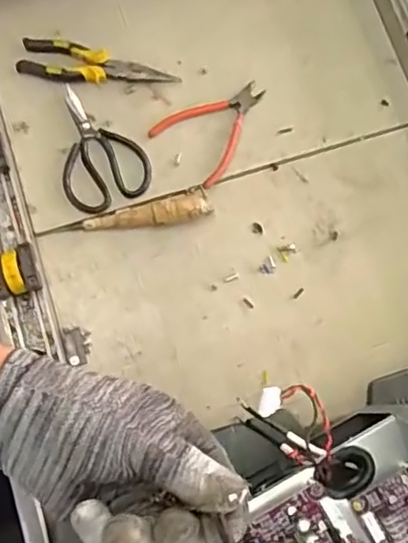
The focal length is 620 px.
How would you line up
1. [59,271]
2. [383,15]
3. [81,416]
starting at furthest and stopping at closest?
[383,15] > [59,271] > [81,416]

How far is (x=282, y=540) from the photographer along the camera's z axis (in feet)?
1.441

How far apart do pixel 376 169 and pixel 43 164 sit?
1.345 feet

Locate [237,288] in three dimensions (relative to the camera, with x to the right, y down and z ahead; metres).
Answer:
(0.040, 0.020, 0.734)

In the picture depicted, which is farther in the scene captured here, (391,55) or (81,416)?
(391,55)

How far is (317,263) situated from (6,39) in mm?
476

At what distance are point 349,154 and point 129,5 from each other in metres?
0.341

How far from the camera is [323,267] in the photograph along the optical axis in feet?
2.439

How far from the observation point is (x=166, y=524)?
30.6 centimetres

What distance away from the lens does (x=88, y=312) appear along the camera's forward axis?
0.704 m

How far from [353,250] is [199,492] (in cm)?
49.3

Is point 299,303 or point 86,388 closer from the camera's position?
point 86,388

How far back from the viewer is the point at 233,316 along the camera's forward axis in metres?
0.728

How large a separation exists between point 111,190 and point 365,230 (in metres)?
0.308

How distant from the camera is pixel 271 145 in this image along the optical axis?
2.522 feet

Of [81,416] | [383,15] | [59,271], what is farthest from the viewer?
[383,15]

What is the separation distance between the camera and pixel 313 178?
0.767 metres

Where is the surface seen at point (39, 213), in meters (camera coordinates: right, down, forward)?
(-0.201, -0.072, 0.755)

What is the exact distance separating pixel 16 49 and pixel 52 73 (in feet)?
0.204

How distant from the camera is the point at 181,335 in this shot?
28.20 inches

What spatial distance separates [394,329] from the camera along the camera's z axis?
0.732 m

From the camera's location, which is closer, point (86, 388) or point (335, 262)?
point (86, 388)

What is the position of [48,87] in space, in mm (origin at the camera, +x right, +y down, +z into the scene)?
(-194, -230, 769)
